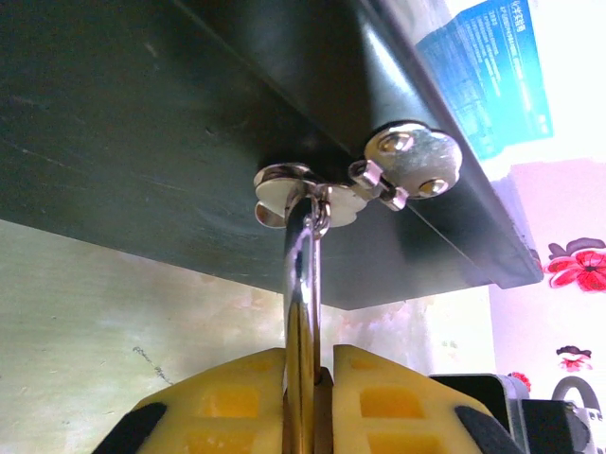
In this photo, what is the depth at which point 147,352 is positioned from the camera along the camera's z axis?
12.6 centimetres

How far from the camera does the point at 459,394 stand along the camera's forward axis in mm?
67

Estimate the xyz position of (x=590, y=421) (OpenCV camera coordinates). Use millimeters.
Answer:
(124, 84, 160)

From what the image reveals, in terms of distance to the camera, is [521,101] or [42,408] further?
[521,101]

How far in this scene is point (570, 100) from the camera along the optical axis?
30.0cm

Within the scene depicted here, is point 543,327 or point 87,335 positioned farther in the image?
point 543,327

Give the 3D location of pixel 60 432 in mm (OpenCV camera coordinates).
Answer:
(-68, 57, 103)

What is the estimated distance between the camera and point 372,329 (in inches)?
10.09

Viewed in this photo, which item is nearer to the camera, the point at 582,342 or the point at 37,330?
the point at 37,330

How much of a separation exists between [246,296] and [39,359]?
8.1 centimetres

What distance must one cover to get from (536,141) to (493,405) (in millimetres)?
298

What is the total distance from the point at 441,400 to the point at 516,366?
642 millimetres

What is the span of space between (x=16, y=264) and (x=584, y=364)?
68.9 centimetres

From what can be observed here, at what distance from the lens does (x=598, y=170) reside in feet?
1.930

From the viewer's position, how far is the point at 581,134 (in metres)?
0.335

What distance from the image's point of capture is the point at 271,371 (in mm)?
76

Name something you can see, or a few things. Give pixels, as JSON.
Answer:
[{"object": "metal clasp", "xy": [317, 189]}]

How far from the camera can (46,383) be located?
10.2 centimetres
